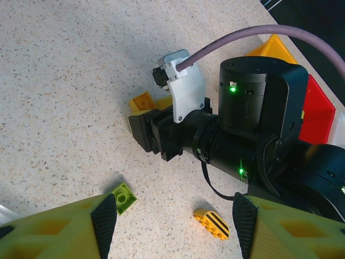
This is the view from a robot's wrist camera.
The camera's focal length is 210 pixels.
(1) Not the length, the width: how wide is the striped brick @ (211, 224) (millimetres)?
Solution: 30 millimeters
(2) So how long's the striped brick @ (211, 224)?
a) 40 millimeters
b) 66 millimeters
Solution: b)
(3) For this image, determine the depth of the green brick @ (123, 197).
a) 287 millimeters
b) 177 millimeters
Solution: a)
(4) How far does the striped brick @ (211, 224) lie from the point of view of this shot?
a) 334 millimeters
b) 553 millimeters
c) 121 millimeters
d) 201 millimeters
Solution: a)
